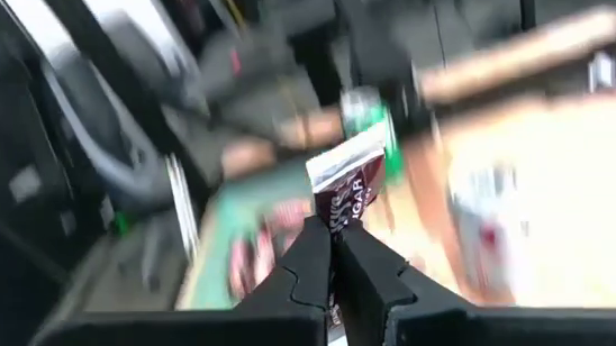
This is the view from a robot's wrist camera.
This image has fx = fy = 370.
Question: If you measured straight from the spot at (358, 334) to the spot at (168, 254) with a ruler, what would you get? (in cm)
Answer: 214.9 centimeters

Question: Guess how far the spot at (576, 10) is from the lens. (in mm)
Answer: 2404 millimeters

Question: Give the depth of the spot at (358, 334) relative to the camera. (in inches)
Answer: 3.1 inches

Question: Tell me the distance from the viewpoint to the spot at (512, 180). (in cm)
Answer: 29.7 centimeters

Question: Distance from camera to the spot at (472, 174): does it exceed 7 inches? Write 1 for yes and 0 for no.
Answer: 1

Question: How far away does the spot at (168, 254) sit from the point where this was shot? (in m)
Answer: 2.031 meters

